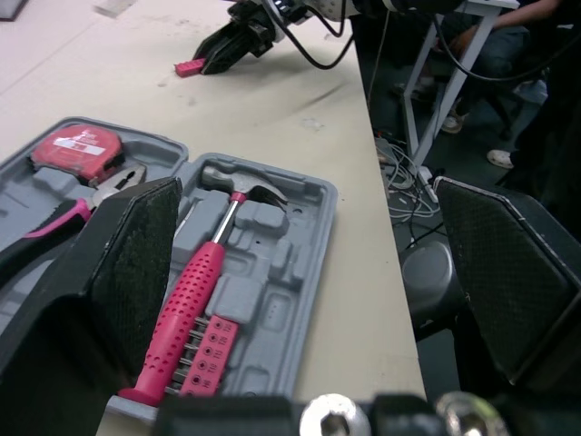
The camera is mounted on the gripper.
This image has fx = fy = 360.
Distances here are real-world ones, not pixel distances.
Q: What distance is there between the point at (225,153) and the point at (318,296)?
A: 177 mm
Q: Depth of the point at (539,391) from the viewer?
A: 64 mm
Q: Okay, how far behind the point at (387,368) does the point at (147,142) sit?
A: 107 mm
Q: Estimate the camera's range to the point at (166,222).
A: 90 mm
